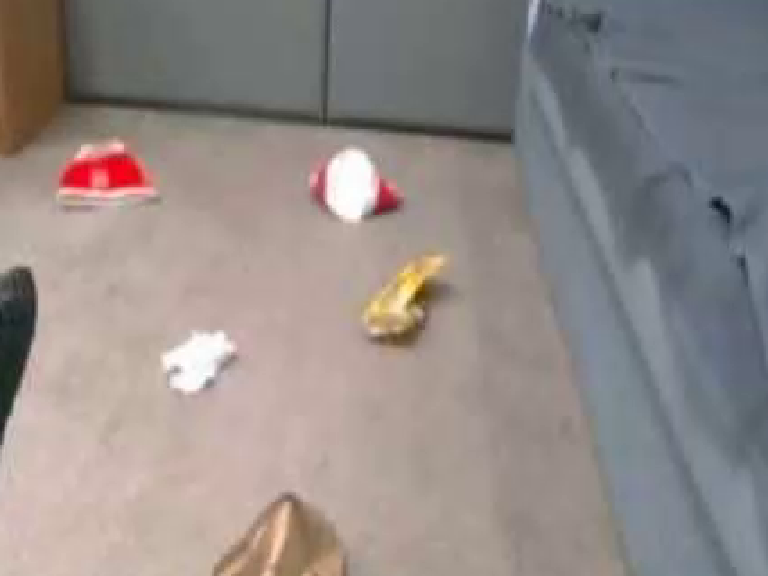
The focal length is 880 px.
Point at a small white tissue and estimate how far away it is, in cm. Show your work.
Position in the image: (192, 365)
Edge pixels: (169, 381), (229, 338)
Span in pixels = √((229 - 169)² + (381 - 338)²) = 74 px
Actual span ≈ 8.8 cm
Depth = focal length · actual span / span in pixels = 880 · 8.8 / 74 = 104.6 cm
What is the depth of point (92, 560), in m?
0.779
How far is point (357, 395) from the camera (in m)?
1.027
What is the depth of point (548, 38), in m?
1.221
